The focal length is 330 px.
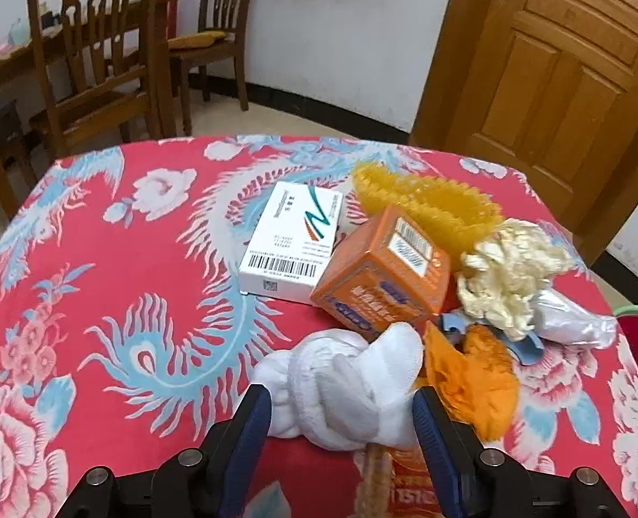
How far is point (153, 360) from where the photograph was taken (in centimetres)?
15.7

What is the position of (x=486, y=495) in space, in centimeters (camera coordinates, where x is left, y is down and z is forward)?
(-4.0, 5.5, 5.7)

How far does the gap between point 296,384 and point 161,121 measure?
1360mm

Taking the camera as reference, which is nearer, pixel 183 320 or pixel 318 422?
pixel 318 422

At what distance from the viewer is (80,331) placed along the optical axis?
163 millimetres

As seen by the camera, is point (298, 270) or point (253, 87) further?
point (253, 87)

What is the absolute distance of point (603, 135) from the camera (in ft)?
3.101

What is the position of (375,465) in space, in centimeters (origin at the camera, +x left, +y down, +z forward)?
(-2.3, 8.5, 11.8)

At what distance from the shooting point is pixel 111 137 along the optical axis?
4.886 feet

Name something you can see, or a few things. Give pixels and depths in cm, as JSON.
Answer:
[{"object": "white crumpled wad", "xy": [347, 386], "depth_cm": 11.3}, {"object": "red flowered tablecloth", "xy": [126, 283], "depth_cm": 19.0}, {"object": "white box", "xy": [293, 240], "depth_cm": 19.8}, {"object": "orange box", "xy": [384, 272], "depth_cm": 13.7}, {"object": "silvery bag", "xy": [573, 321], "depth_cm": 16.4}]

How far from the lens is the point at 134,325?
17.1cm

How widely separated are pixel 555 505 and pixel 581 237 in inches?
60.35

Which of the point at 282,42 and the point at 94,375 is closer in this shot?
the point at 94,375

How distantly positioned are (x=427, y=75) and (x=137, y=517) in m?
1.465

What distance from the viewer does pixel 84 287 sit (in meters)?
0.185

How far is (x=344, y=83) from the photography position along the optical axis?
1.413 metres

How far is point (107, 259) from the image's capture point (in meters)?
0.203
